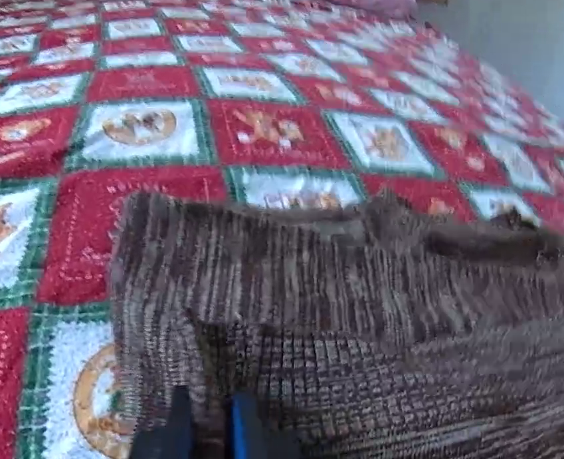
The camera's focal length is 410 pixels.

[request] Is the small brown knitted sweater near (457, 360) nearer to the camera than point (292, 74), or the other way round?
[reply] The small brown knitted sweater near (457, 360)
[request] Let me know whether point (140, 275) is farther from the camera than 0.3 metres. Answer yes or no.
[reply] No
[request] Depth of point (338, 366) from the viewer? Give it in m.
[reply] 0.134 metres
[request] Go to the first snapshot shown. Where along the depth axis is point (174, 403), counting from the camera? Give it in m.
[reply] 0.099 metres
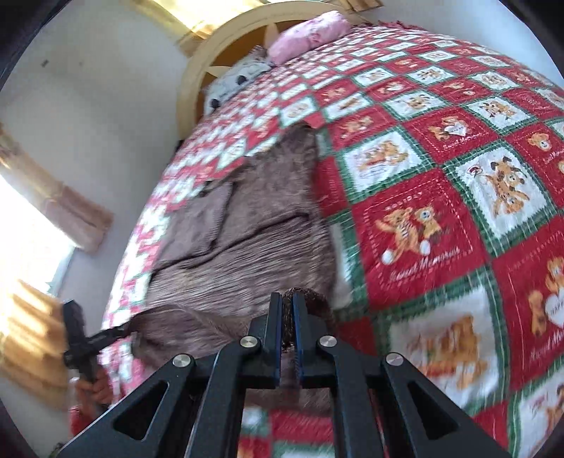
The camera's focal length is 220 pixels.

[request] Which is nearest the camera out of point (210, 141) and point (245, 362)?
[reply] Point (245, 362)
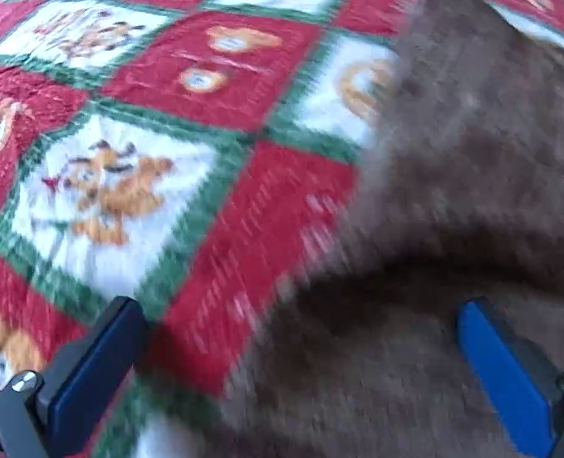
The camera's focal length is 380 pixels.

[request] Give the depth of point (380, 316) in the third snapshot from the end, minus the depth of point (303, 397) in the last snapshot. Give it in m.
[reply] 0.067 metres
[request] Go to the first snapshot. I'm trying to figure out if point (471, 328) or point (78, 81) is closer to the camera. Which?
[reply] Point (471, 328)
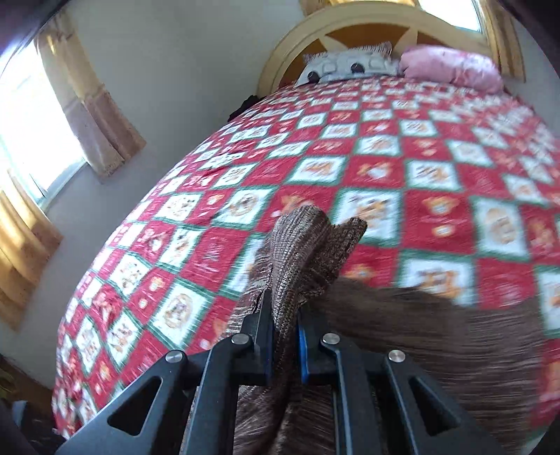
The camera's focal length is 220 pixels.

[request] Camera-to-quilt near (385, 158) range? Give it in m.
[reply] 0.313 metres
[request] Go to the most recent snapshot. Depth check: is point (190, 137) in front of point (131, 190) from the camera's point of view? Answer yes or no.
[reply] No
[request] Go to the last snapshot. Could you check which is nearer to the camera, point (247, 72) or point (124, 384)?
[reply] Point (124, 384)
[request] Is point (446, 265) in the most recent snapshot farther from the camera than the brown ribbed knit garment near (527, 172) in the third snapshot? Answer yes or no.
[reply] Yes
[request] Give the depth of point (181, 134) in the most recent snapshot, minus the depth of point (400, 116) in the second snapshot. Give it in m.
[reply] 1.199 metres
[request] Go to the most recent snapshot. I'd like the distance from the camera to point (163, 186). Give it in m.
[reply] 0.609 metres
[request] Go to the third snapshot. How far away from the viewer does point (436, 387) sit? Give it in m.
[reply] 0.090 metres
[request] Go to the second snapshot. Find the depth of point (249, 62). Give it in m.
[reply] 1.102 metres
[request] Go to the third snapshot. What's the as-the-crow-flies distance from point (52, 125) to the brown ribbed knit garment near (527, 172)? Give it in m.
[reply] 0.199 metres
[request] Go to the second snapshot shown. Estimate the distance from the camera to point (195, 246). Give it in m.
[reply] 0.326 metres
